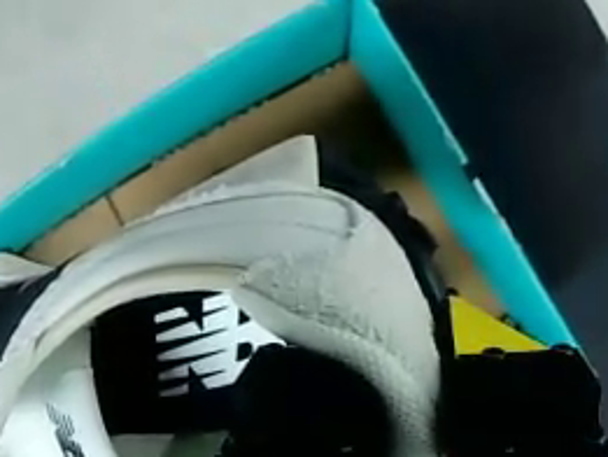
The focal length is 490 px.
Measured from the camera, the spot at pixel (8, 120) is 125.1 cm away.
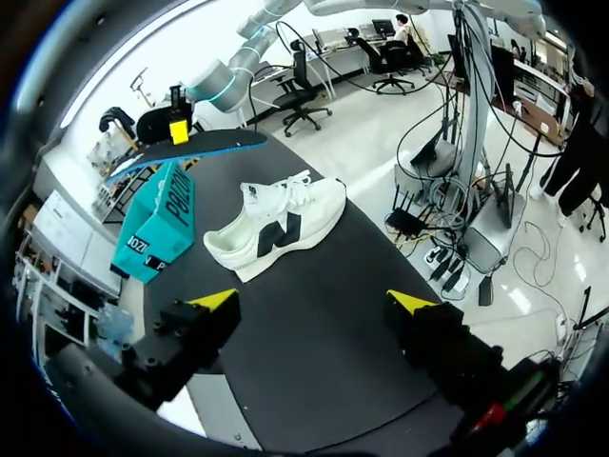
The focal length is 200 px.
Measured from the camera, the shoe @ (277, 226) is 34.3 cm away.
